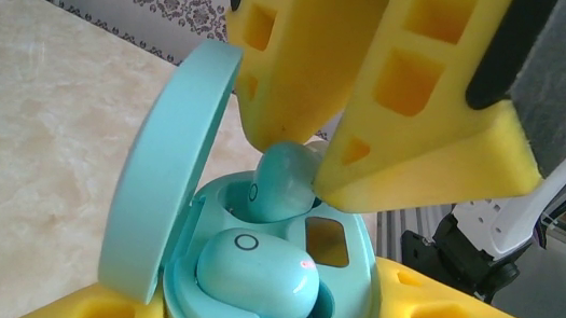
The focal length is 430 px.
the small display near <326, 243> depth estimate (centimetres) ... 8.5
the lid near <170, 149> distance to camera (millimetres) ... 64
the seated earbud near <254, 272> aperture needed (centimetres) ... 1.3
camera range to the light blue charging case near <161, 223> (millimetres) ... 64
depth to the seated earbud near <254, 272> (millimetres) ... 70
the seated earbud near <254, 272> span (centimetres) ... 2.1
